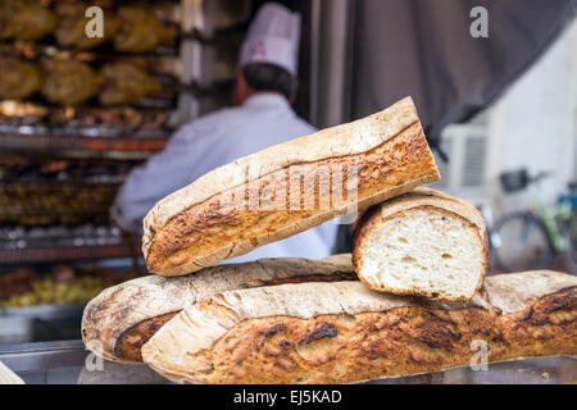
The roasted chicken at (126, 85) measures 0.2 m across.
